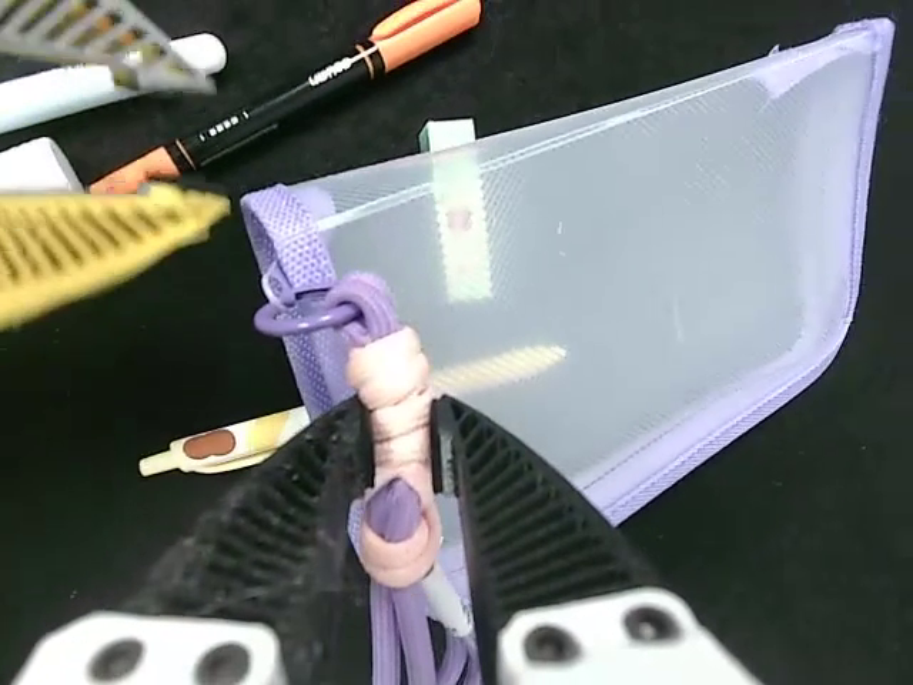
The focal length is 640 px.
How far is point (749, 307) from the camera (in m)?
0.237
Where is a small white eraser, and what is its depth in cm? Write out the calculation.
Position in the image: (461, 132)
Endpoints: (420, 137), (474, 132)
Apparent span = sqrt((474 - 420)^2 + (137 - 132)^2) = 54 px
True span ≈ 1.9 cm
Depth = focal length * true span / apparent span = 640 * 1.9 / 54 = 22.5 cm
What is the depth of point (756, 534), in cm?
25.1
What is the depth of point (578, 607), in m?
0.079
